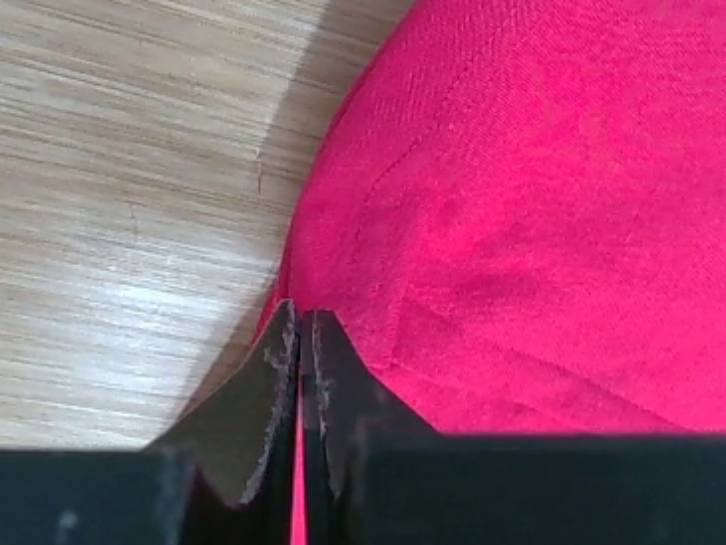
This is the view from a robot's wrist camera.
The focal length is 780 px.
Depth-wise, which is further back, the point at (164, 174) or the point at (183, 438)?
=> point at (164, 174)
Give me the range from the camera to the point at (442, 195). In centimetres, please. Number only.
=> 16.9
Estimate the distance from the camera to the point at (160, 154). In centimetres, please. Number only.
=> 15.4
Can you tell how far the point at (579, 62) is from the camera in centimetres? Number only.
=> 16.2
The point at (587, 26) is how far from the camera in centimetres? Number only.
=> 15.7
What is the depth value of the point at (500, 90) in centimetres? Number only.
=> 16.0
